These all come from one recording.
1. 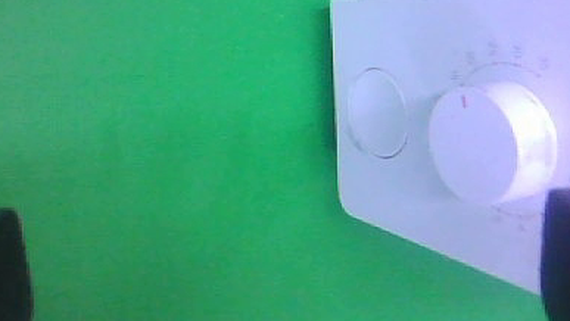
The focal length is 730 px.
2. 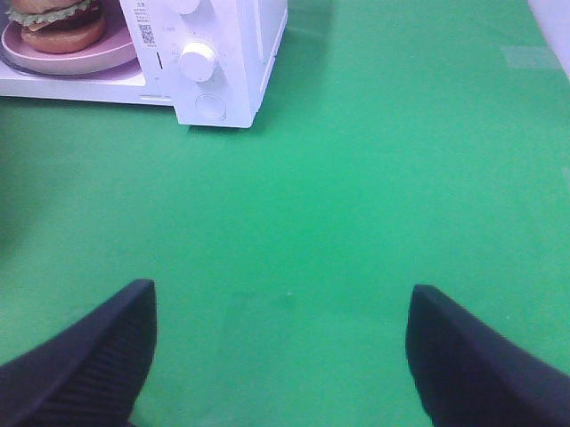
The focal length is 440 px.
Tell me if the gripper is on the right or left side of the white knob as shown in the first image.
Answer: left
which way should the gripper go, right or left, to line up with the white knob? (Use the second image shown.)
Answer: left
